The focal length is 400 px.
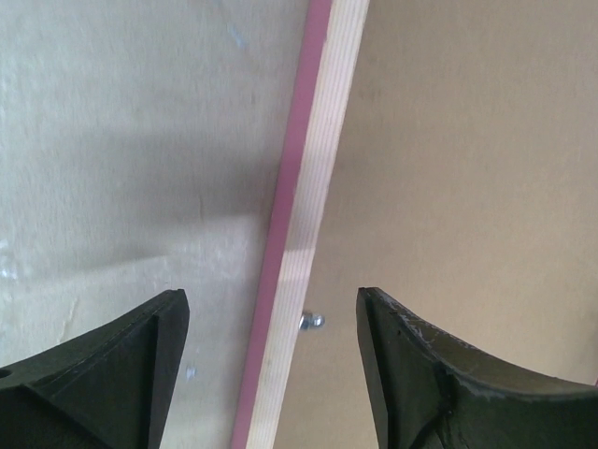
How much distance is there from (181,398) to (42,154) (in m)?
0.127

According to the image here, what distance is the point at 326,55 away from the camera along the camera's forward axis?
0.513 feet

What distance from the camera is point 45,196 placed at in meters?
0.143

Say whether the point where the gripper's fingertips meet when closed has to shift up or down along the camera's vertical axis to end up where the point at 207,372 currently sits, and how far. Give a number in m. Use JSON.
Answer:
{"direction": "down", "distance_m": 0.046}

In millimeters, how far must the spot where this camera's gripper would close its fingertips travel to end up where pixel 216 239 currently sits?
42

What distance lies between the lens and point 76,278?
156mm

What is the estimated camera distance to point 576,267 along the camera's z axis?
28.4 centimetres

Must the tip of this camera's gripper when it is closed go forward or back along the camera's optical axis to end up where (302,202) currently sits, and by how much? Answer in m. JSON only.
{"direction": "forward", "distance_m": 0.027}

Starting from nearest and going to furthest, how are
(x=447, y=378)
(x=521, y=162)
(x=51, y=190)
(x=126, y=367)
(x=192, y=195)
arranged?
(x=447, y=378), (x=126, y=367), (x=51, y=190), (x=192, y=195), (x=521, y=162)

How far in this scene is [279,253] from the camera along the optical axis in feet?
0.594

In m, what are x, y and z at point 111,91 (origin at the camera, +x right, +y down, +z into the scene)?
(-0.066, -0.047, 0.140)

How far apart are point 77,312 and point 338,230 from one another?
119 millimetres

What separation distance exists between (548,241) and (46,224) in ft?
0.924

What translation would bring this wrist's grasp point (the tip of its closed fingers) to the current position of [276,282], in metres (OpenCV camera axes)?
(-0.001, 0.000, 0.037)

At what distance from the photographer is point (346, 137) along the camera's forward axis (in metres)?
0.178

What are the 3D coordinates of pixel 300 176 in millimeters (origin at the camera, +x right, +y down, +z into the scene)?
(1, -20, 171)

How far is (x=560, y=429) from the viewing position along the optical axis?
0.044 metres

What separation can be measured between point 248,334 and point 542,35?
0.208 m

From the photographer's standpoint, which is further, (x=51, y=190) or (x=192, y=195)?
(x=192, y=195)

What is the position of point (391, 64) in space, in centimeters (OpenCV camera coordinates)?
(3.9, -6.8, 17.1)

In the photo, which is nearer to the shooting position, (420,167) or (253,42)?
(253,42)

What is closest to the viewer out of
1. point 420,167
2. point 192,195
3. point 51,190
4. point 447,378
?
point 447,378

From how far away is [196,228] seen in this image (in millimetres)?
169

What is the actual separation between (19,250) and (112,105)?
0.064 m

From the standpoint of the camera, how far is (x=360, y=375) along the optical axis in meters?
0.233

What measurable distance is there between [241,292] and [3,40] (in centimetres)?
12.8

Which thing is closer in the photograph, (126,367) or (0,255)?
(126,367)
